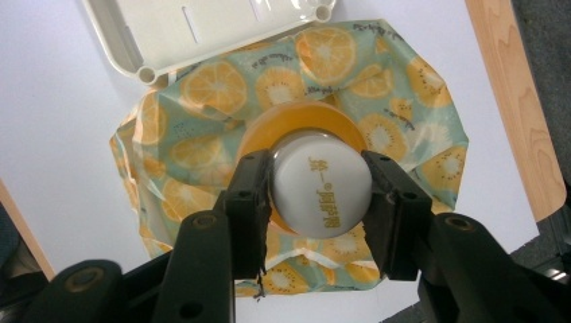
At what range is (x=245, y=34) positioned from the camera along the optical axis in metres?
0.284

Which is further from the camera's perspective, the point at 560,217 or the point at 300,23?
the point at 560,217

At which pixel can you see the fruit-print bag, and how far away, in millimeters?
(202, 88), 208 millimeters

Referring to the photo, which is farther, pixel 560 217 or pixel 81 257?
pixel 560 217

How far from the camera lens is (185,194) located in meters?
0.242

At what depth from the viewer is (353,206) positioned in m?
0.089

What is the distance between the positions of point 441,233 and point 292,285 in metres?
0.201

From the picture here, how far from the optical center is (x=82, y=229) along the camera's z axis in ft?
0.920

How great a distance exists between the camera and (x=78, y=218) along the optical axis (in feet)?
0.915

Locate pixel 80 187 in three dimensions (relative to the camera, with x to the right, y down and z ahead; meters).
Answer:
(-0.195, 0.025, 0.276)

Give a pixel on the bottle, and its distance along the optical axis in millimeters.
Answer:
(322, 191), 88 millimeters

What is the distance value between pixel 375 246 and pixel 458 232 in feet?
0.088

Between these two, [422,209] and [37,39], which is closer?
[422,209]

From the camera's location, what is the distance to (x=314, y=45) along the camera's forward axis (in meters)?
0.241

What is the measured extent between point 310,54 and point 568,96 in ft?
4.208

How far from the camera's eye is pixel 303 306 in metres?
0.321

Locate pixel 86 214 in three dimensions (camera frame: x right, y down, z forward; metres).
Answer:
(-0.191, 0.051, 0.280)

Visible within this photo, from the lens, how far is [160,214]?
0.265 m

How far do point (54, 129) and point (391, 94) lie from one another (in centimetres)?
31.0
